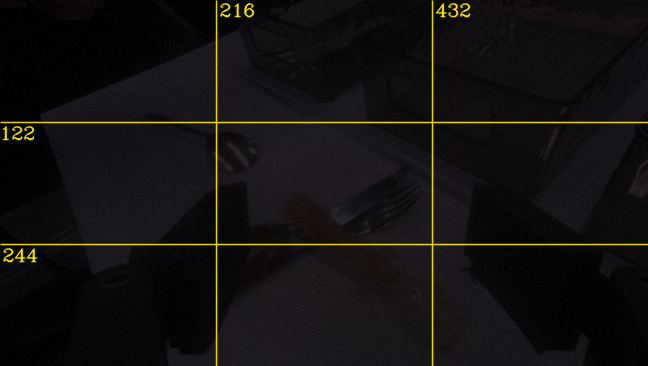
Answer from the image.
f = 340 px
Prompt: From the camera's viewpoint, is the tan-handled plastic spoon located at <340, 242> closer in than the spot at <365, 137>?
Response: yes

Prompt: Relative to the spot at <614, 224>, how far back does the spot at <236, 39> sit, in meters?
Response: about 0.325 m

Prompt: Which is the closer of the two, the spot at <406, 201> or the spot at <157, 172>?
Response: the spot at <406, 201>

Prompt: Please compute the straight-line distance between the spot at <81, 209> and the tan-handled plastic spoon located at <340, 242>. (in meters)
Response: about 0.235 m

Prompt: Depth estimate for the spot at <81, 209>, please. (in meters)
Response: about 0.292 m

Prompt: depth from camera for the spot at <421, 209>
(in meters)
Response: about 0.232 m

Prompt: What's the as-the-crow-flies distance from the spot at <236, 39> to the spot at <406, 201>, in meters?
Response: about 0.391 m

